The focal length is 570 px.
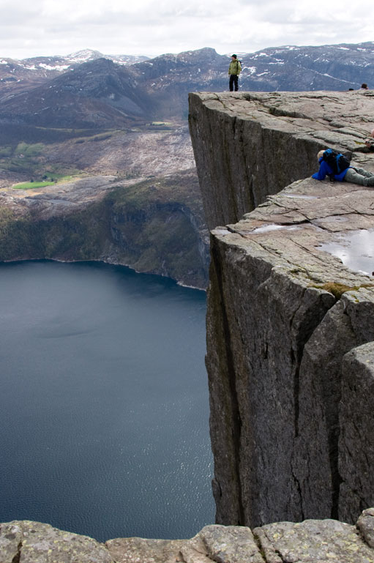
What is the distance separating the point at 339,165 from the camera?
534 inches

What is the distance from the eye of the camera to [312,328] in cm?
797

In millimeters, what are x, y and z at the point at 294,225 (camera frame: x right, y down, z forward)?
(2116, -1096, 11084)

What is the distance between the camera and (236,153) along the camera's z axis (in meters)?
20.9

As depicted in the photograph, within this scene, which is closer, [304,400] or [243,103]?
[304,400]

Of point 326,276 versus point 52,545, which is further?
point 326,276

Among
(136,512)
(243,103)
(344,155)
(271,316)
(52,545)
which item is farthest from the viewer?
(136,512)

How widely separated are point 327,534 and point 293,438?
4.12 metres

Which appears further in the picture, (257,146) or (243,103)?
(243,103)

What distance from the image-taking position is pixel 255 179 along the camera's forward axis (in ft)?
65.4

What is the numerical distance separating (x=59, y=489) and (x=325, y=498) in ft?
164

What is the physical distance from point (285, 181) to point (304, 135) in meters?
1.74

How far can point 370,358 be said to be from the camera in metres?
6.39

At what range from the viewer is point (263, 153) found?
60.7 ft

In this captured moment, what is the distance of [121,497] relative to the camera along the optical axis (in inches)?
2008

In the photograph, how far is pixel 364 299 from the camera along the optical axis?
7.43 metres

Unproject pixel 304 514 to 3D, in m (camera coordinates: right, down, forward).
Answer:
(1.84, 3.61, 8.93)

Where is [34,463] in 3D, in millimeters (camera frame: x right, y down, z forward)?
(-14741, 17674, 57100)

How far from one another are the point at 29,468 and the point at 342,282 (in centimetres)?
5438

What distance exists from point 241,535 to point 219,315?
7375mm

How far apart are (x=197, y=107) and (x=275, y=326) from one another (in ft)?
64.4

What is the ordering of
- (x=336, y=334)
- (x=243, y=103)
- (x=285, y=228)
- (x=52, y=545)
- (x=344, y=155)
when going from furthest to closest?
1. (x=243, y=103)
2. (x=344, y=155)
3. (x=285, y=228)
4. (x=336, y=334)
5. (x=52, y=545)

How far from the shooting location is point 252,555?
4552mm
